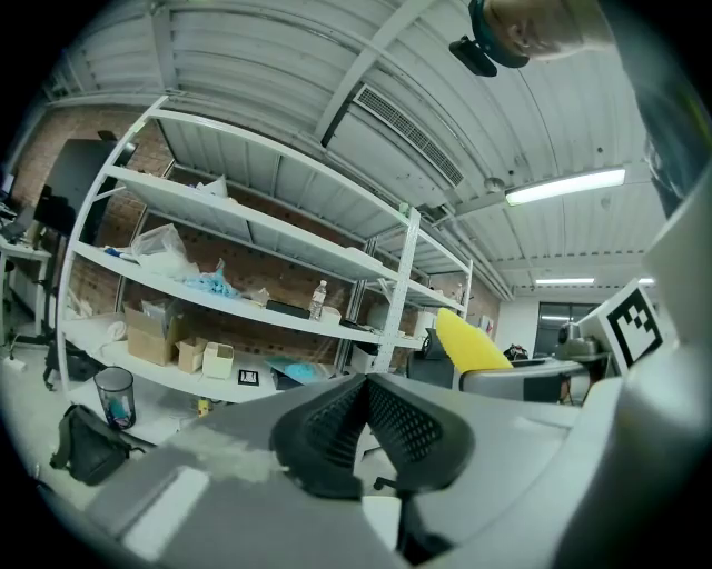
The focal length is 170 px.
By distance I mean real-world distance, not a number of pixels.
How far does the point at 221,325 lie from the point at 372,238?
144.3cm

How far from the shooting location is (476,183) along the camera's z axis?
145.8 centimetres

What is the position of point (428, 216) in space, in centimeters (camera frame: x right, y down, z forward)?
(87.7, -92.1, 195.2)

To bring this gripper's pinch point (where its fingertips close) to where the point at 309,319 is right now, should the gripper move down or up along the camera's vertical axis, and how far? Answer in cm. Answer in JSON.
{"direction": "down", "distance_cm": 10.8}

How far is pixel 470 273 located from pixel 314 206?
1.58 m

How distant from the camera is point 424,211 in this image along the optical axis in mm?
1909

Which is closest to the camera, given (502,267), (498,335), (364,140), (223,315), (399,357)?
(223,315)

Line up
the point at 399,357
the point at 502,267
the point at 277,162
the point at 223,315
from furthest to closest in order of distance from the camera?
the point at 502,267
the point at 399,357
the point at 223,315
the point at 277,162

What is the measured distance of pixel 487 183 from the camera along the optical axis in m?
1.08

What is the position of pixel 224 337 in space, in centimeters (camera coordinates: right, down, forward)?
(-100.3, 36.4, 101.8)

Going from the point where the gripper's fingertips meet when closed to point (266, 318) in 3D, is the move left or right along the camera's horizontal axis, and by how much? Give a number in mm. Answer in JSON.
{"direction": "left", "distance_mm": 413}

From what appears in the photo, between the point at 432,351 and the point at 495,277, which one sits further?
the point at 495,277

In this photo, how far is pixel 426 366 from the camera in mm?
801

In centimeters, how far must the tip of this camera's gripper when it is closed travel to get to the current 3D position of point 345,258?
77.4

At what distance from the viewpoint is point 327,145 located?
4.003ft

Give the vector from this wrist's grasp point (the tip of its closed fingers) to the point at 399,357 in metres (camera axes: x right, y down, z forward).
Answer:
(0.445, 0.730, 1.683)

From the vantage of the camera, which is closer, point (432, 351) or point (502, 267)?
point (432, 351)

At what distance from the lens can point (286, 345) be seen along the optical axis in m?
1.25

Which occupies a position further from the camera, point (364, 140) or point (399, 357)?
point (399, 357)

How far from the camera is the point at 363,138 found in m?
1.09

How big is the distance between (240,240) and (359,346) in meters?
1.29

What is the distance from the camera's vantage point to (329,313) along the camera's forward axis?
2.740 feet

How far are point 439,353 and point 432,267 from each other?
112.6 centimetres

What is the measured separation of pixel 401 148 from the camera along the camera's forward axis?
1.17 meters

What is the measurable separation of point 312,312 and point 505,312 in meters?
4.77

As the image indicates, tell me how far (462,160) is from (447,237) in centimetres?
95.2

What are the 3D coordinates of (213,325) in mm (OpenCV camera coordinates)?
(-1070, 269, 980)
